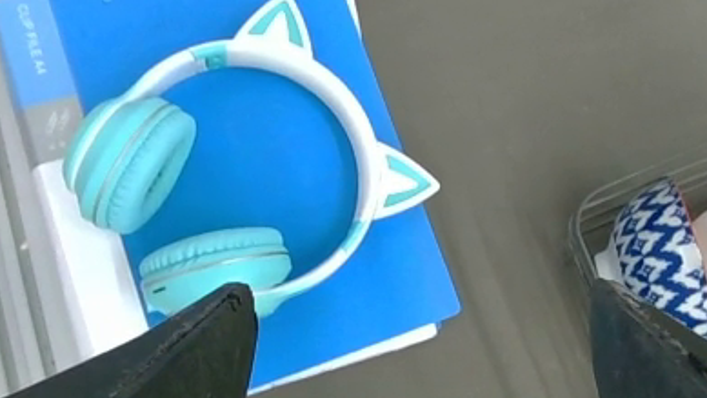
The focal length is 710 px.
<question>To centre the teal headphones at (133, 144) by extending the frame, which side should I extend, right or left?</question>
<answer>Left.</answer>
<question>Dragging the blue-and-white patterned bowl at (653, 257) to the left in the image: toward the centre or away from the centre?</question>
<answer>Toward the centre.</answer>
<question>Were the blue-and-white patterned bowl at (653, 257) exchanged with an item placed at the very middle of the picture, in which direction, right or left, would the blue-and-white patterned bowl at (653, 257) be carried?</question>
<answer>Left.</answer>
